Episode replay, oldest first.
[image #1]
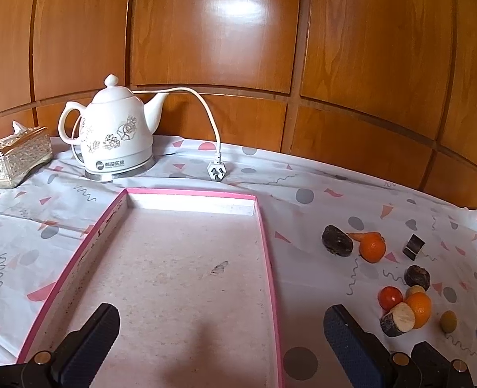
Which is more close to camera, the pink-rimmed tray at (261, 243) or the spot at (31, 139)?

The pink-rimmed tray at (261, 243) sits closer.

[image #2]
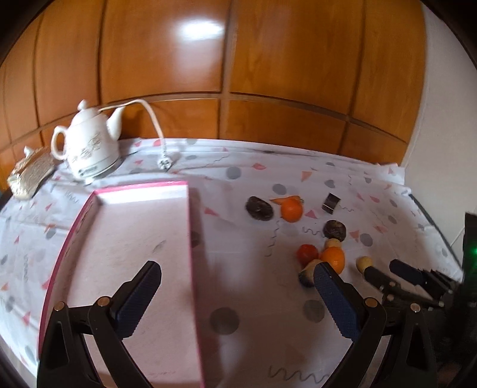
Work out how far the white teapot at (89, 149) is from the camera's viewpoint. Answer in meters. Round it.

I'd say 0.30 metres.

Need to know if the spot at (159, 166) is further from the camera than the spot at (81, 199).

yes

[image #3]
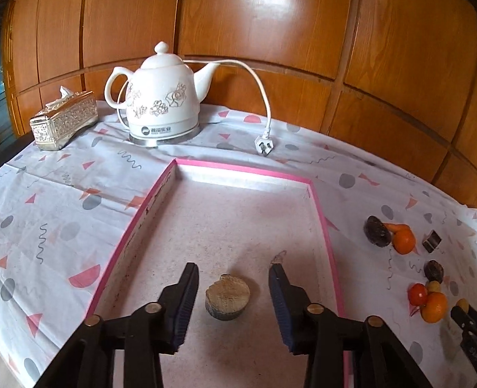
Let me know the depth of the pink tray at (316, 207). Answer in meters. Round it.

Around 0.23 metres.

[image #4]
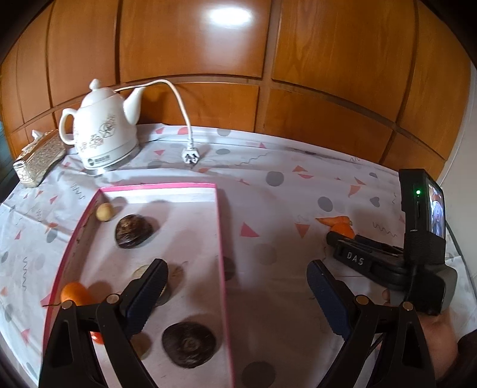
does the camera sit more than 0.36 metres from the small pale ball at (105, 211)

no

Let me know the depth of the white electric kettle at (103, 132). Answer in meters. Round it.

Its depth is about 0.25 metres.

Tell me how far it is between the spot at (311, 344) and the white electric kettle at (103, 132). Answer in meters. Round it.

That's roughly 0.44 metres.

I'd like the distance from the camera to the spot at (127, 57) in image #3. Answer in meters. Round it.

0.43 metres.

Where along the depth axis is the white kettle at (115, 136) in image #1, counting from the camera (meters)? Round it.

It's roughly 0.39 metres from the lens.

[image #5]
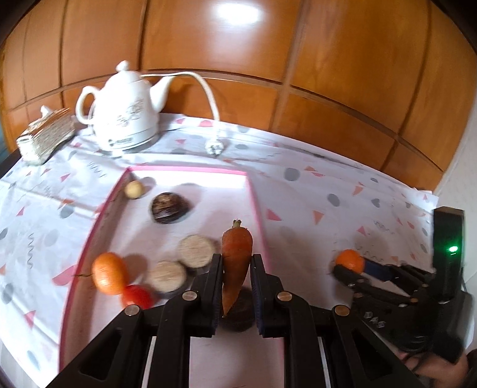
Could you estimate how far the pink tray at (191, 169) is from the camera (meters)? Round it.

I'd estimate 0.27 metres.

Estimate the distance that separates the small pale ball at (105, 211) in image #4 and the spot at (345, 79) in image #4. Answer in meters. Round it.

My estimate is 0.53 metres.

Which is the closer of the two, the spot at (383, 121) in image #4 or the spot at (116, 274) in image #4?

The closer one is the spot at (116, 274) in image #4.

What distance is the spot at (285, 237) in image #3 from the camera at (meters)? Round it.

0.22 metres from the camera.

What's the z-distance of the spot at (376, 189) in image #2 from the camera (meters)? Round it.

Depth: 0.41 metres.

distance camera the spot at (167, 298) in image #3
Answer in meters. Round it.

Roughly 0.08 metres.

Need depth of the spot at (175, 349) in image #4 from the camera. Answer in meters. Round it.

That's 0.11 metres.

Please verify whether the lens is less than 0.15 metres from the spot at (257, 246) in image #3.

no

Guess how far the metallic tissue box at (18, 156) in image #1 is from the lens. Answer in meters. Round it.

I'd say 0.38 metres.

